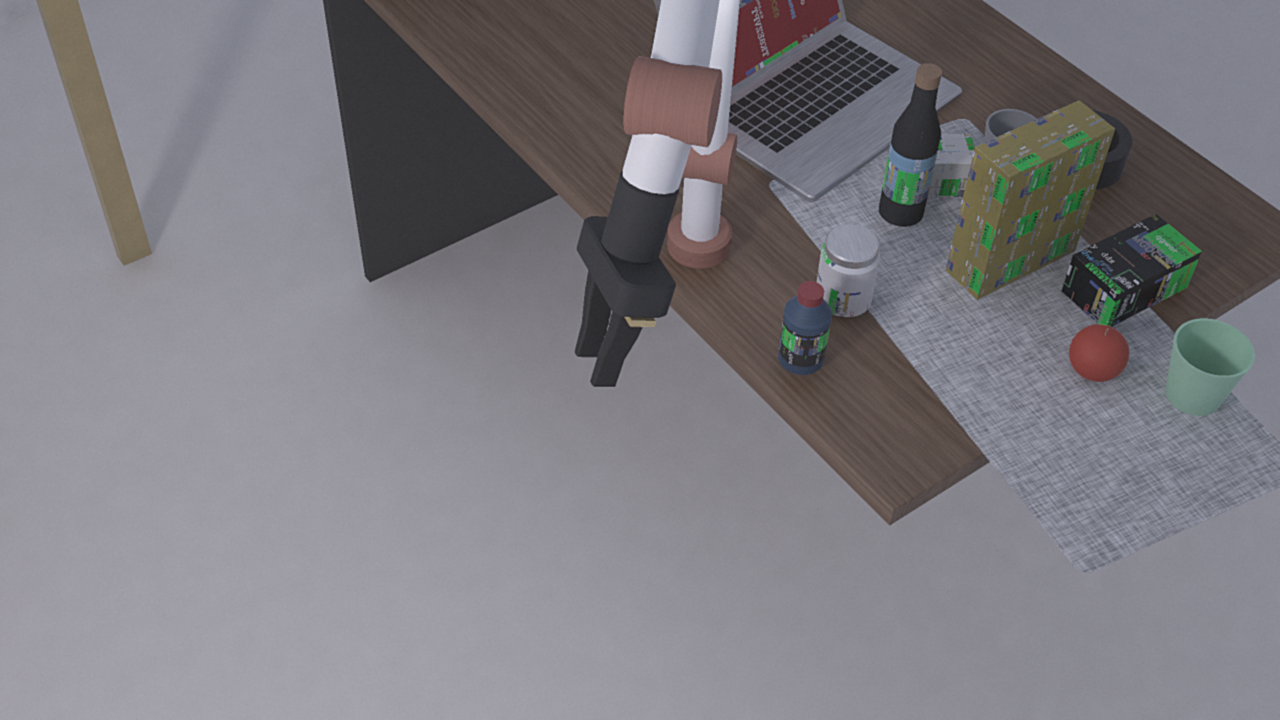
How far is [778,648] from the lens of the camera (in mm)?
2476

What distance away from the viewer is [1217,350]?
1858 mm

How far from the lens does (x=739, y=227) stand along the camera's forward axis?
2.047m

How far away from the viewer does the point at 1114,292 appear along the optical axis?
1.896 m

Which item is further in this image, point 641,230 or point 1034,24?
point 1034,24

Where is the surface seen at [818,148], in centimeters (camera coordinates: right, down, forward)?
(24.2, -28.7, 213.5)

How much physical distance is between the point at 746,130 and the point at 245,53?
65.36 inches

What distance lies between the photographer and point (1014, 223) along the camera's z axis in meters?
1.892

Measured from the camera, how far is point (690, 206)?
194.1 cm

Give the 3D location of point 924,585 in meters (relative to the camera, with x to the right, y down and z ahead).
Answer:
(0.463, 0.367, 2.560)

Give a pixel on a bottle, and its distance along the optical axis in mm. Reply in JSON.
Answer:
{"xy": [912, 153], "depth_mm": 1961}

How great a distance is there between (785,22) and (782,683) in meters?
1.000

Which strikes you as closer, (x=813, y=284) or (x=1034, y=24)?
(x=813, y=284)

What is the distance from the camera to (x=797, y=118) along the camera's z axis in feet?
7.137

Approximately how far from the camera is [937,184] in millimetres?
2075

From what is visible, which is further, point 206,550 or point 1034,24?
point 1034,24

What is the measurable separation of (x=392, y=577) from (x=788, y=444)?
0.719 metres

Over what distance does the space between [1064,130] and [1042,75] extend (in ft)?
1.413

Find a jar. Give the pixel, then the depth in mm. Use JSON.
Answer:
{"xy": [849, 269], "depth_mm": 1881}
